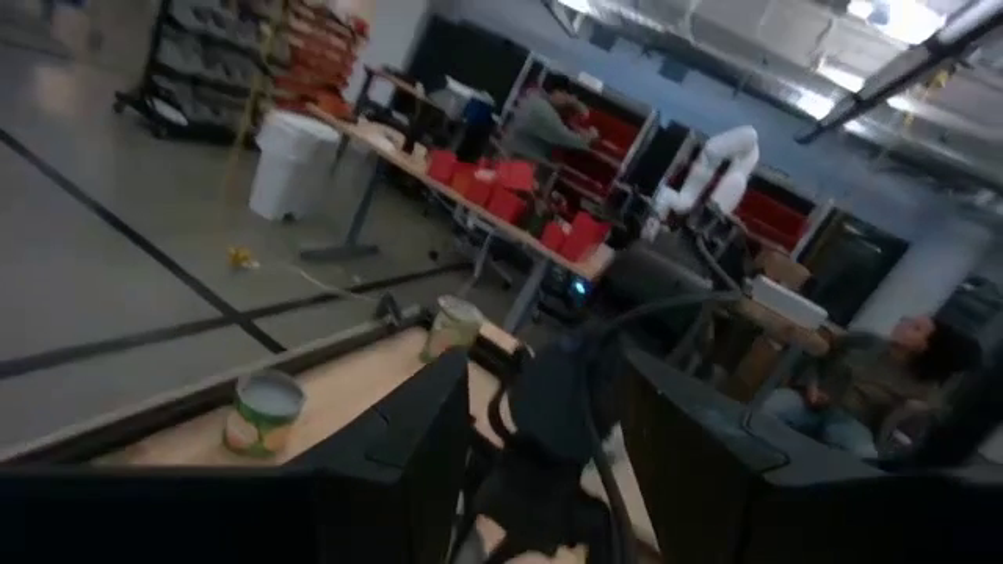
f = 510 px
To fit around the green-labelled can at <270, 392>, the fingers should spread 5.5cm.
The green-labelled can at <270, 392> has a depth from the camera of 50.2cm.
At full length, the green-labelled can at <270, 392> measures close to 8.2cm.
